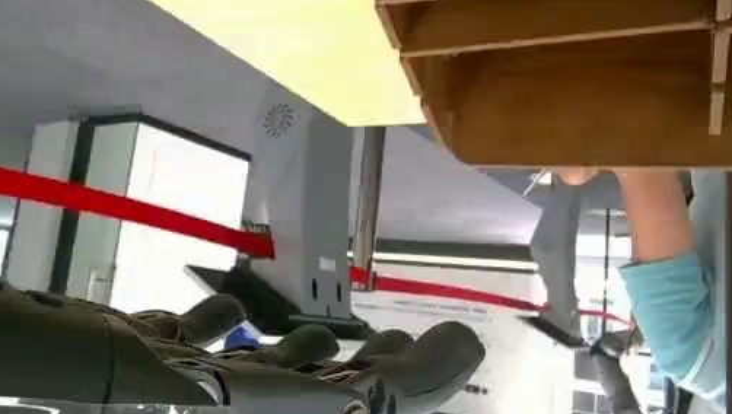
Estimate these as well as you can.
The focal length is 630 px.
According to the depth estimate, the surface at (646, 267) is 32.9 inches from the camera.
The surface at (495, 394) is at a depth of 287.6 inches.
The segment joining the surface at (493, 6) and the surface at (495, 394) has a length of 296.6 inches.
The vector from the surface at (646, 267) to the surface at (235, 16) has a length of 24.7 inches.
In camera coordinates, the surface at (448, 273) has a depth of 309.4 inches.
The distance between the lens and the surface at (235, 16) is 18.1 inches.
